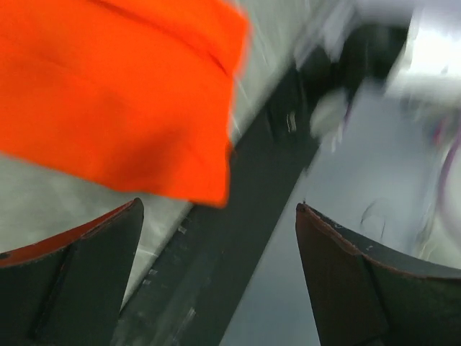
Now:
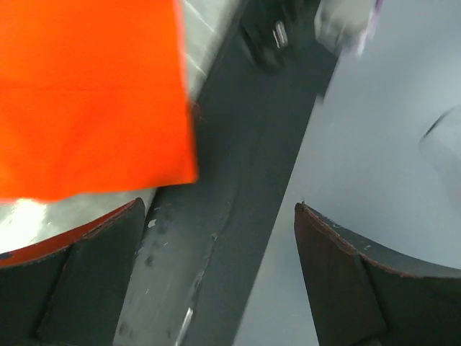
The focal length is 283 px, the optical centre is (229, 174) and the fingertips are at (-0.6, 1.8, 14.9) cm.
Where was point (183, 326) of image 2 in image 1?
[184, 322]
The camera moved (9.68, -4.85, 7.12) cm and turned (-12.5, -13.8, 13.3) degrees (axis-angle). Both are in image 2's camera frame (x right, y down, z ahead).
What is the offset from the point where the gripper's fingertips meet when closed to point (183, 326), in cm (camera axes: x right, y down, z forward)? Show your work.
Same point in image 1: (184, 322)
Lens distortion: small
Corrected for the turn = (184, 322) rotated by (12.5, 13.8, -13.3) degrees = (279, 249)
Parallax in x = 279 - 183 = 96 px
Pixels from centre = 279 - 229 = 50 px
Depth = (focal length · move right - pixels from centre · move ahead) / parallax = (283 · 9.68 - 50 · 7.12) / 96 = (2739.44 - 356) / 96 = 2383.44 / 96 = 24.8 cm
Right of the camera = (x - centre x) · depth / focal length = (183 - 229) · 24.8 / 283 = -4.0 cm
Down from the camera = (y - centre y) · depth / focal length = (326 - 174) · 24.8 / 283 = 13.3 cm
From the fingertips = (right, down, depth) - fingertips = (-4.0, 13.3, 24.8) - (-0.6, 1.8, 14.9) = (-3.4, 11.5, 9.9) cm
Between the fingers? no
